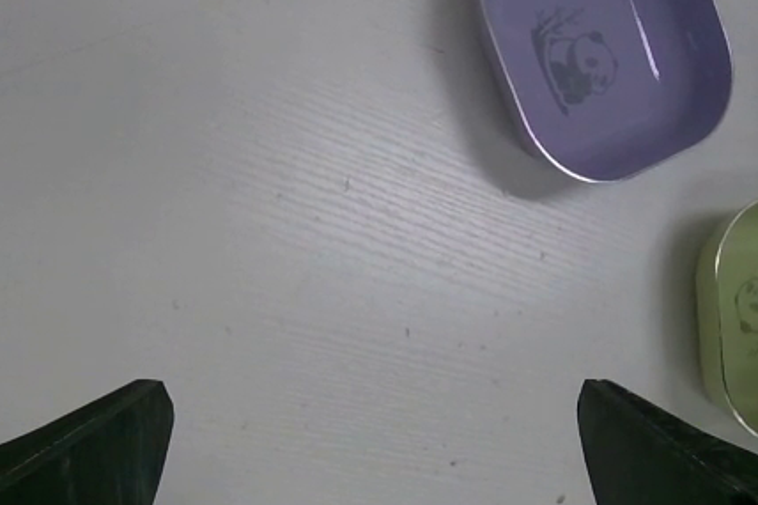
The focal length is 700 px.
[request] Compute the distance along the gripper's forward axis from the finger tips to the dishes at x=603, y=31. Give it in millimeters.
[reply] About 290 mm.
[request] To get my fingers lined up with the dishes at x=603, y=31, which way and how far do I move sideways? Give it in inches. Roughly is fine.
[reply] Right 5 in.
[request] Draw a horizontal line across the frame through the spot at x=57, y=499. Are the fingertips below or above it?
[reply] Above.
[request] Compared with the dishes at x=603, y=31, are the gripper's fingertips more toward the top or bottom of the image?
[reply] Bottom.
